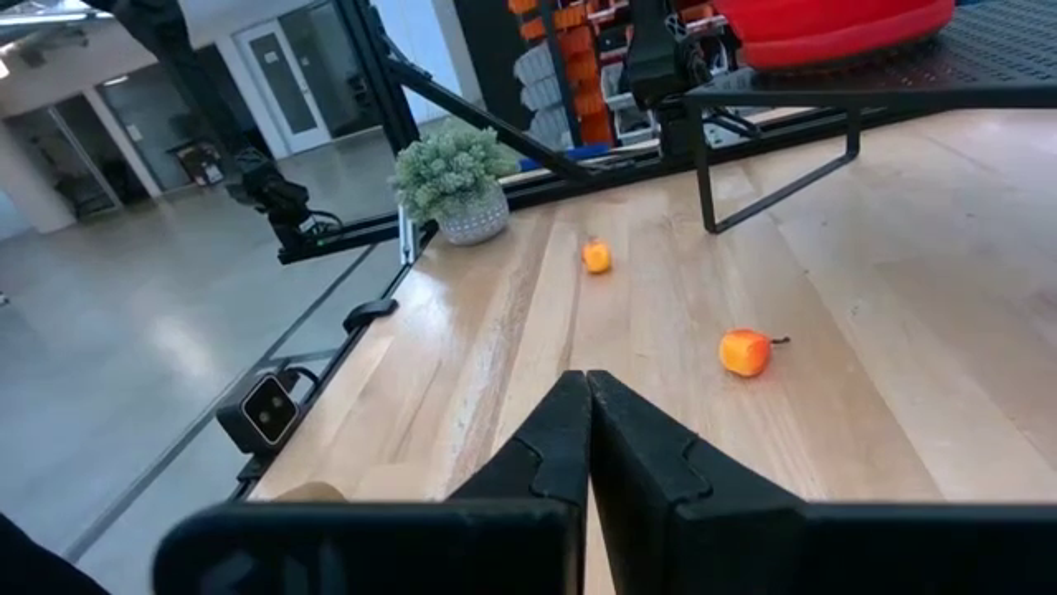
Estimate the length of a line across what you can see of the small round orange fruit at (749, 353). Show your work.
Actual size ≈ 3.0 cm
Edges: (721, 346), (769, 359)
Apparent size = √((769 − 721)² + (359 − 346)²) = 50 px
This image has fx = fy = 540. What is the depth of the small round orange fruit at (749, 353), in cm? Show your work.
Depth = focal length × actual size ÷ apparent size = 540 × 3.0 ÷ 50 = 32.4 cm
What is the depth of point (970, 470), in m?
0.246
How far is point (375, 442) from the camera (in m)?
0.395
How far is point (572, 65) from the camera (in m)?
2.664
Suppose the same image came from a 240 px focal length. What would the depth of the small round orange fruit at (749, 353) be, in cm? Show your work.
Depth = focal length × actual size ÷ apparent size = 240 × 3.0 ÷ 50 = 14.4 cm
